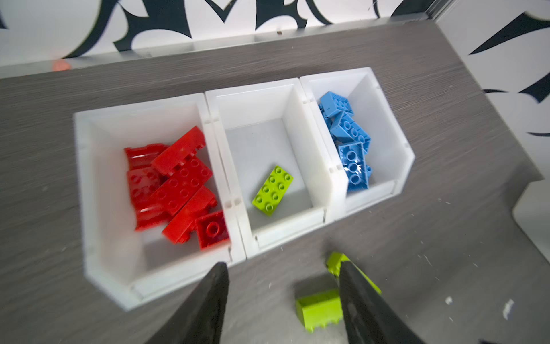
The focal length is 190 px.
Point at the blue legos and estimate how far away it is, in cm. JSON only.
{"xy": [351, 149], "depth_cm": 26.7}
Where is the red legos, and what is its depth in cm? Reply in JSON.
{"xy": [181, 181], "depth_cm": 22.2}
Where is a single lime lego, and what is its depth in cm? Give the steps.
Position in the image: (272, 191)
Endpoints: (260, 210), (286, 171)
Apparent size = √((286 - 260)² + (210 - 171)²) = 47 px
Real size ≈ 6.2 cm
Distance = focal length · real size / apparent size = 190 · 6.2 / 47 = 25.1 cm
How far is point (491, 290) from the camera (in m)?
0.309
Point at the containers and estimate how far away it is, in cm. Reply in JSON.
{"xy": [254, 89], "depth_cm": 23.2}
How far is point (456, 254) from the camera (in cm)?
31.4
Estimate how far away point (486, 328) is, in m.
0.288
